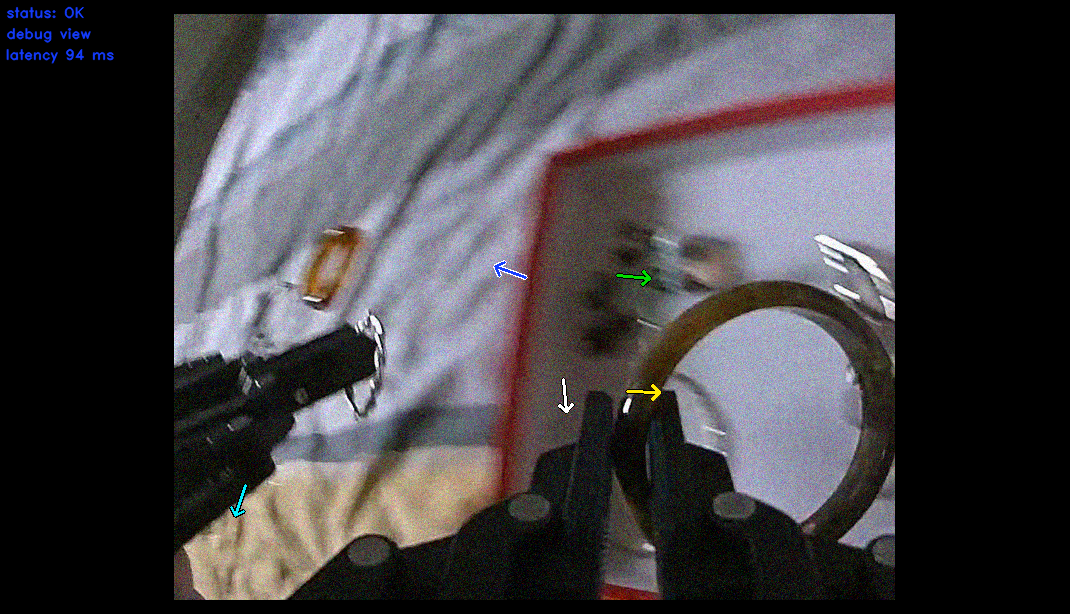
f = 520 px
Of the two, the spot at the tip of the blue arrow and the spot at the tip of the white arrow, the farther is the spot at the tip of the blue arrow.
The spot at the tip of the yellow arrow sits 11.1 cm from the camera.
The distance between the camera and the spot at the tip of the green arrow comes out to 24.4 cm.
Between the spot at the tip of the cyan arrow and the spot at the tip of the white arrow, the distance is 38.9 cm.
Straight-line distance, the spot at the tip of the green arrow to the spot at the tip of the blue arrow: 10.3 cm.
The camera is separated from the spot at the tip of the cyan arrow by 42.0 cm.
